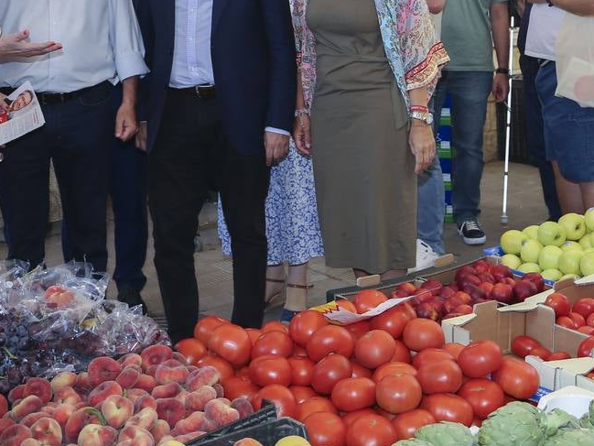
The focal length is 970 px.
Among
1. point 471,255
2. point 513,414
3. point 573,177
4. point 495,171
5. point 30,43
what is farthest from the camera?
point 495,171

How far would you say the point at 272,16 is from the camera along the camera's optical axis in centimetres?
316

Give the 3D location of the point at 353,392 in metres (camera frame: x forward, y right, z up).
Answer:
(2.08, 0.12, -0.36)

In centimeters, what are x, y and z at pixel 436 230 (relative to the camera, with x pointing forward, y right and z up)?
(462, 67, -4)

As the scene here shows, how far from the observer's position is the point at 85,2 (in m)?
3.34

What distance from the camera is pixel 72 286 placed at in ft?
7.60

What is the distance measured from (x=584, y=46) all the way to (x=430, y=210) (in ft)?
3.94

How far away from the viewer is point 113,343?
2.18 metres

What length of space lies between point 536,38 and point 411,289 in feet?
6.26

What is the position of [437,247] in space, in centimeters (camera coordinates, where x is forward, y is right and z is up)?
(461, 67, -12)

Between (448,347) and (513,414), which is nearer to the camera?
(513,414)

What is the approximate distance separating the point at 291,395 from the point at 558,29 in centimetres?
243

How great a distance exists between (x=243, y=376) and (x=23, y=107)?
4.52 feet

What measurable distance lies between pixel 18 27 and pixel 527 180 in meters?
4.47

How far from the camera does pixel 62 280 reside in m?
2.32

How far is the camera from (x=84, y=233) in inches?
144

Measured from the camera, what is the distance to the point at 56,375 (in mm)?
2067

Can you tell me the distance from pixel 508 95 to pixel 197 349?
3687 mm

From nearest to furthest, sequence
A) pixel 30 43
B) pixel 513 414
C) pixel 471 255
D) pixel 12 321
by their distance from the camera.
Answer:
pixel 513 414, pixel 12 321, pixel 30 43, pixel 471 255

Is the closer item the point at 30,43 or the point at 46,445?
the point at 46,445

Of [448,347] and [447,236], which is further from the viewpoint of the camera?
[447,236]

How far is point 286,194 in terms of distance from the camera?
4140 mm

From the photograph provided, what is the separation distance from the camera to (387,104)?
309 centimetres
